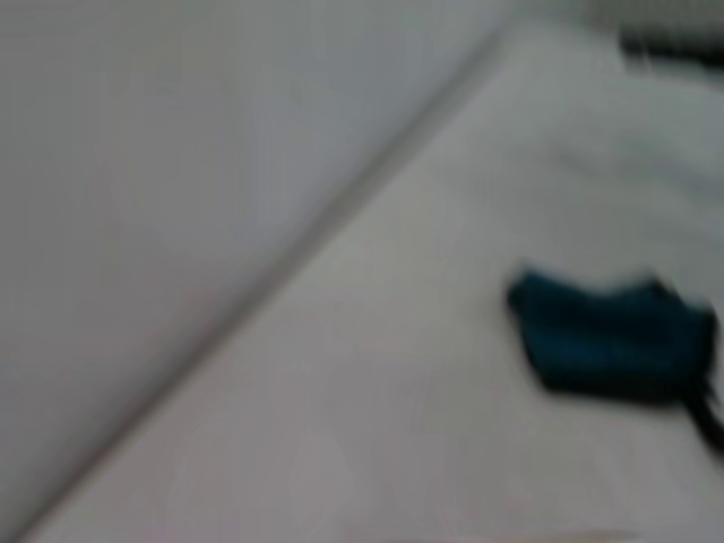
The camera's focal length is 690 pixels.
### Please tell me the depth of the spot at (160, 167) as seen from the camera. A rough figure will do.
It's roughly 13 inches from the lens.

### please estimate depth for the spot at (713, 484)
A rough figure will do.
14 inches, roughly.

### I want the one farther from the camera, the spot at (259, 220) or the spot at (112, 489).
The spot at (259, 220) is farther.

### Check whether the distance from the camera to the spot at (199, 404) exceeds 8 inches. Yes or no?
Yes.

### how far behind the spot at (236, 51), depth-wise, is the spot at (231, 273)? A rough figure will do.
The spot at (231, 273) is 2 inches farther back.

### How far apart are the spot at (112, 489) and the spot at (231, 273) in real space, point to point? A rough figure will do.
They're about 6 inches apart.

